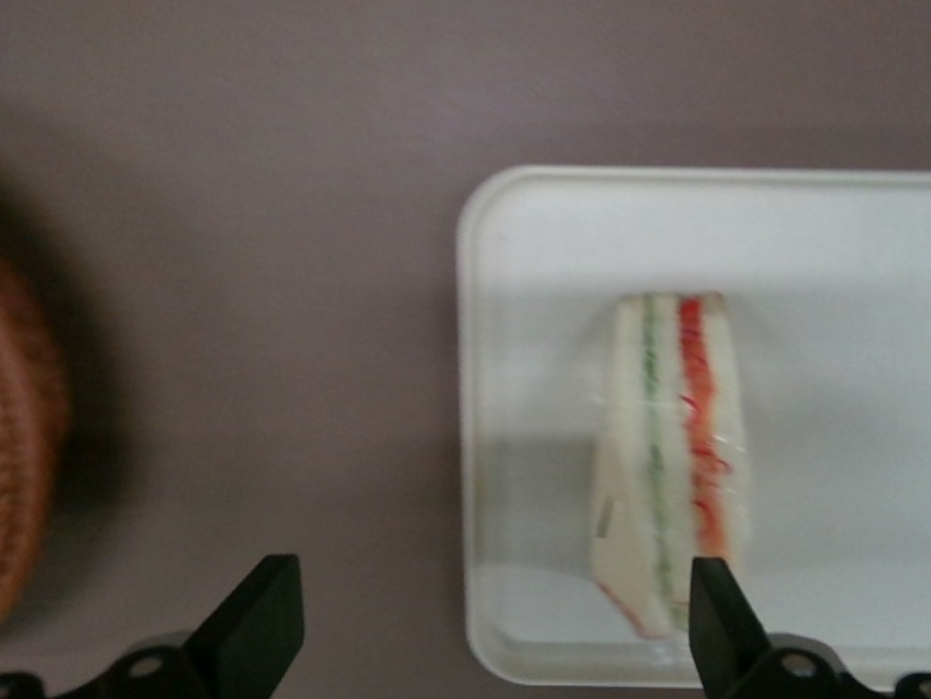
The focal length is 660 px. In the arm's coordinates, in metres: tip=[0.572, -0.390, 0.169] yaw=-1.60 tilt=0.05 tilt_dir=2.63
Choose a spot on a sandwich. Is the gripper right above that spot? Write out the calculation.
Sandwich: pixel (669, 474)
Where the gripper would land: (530, 391)
Error right in the image ≈ 0.056 m
Error up in the image ≈ -0.014 m
Image right, in the arm's axes = (cos(yaw), sin(yaw)) = (cos(-1.60), sin(-1.60)) = (-0.029, -1.000)
Image up, in the arm's axes = (-sin(yaw), cos(yaw)) = (1.000, -0.029)
Move = error right · image right + error up · image up = 0.056 · (-0.029, -1.000) + (-0.014) · (1.000, -0.029) = (-0.016, -0.056) m
Goal = tip + move = (0.572, -0.390) + (-0.016, -0.056) = (0.556, -0.446) m
Length of the move = √((-0.016)² + (-0.056)²) = 0.058 m
Lined up (within 0.02 m)? 0.058 ≥ 0.02, so no
